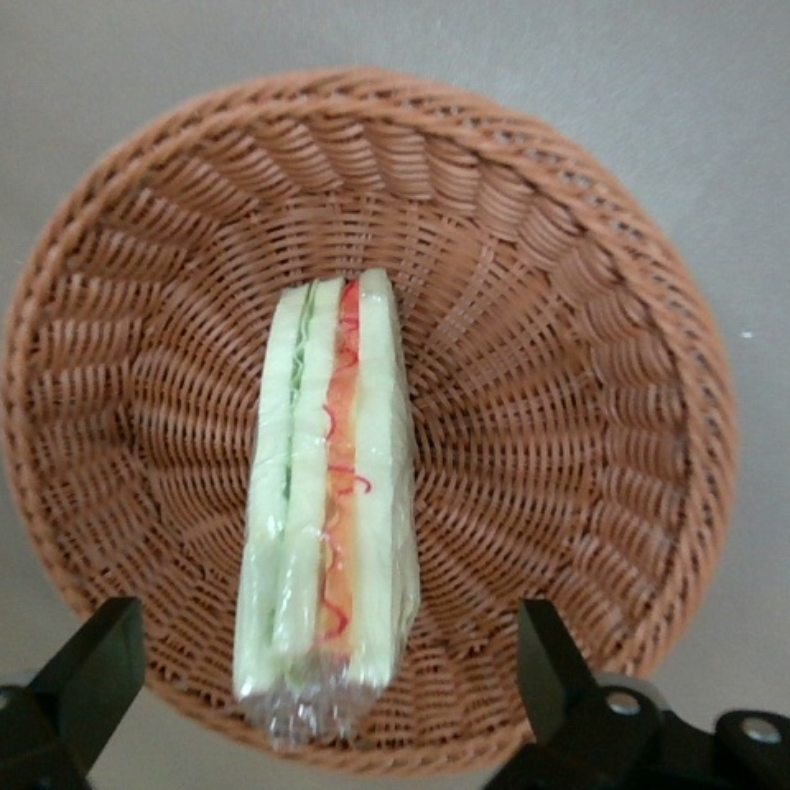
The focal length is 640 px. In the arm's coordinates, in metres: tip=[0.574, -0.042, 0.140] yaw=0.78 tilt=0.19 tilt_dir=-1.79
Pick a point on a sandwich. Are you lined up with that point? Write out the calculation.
Sandwich: pixel (331, 512)
Spot straight below the gripper: (362, 541)
Gap right in the image: about -0.011 m
Gap up in the image: about 0.006 m
Image right, in the arm's axes = (cos(yaw), sin(yaw)) = (cos(0.78), sin(0.78)) = (0.711, 0.703)
Image up, in the arm's axes = (-sin(yaw), cos(yaw)) = (-0.703, 0.711)
Move = gap right * image right + gap up * image up = -0.011 * (0.711, 0.703) + 0.006 * (-0.703, 0.711) = (-0.012, -0.003) m
Goal = tip + move = (0.574, -0.042) + (-0.012, -0.003) = (0.562, -0.045) m
Distance to move = sqrt((-0.012)^2 + (-0.003)^2) = 0.012 m
Lined up (within 0.02 m)? 0.012 < 0.02, so yes
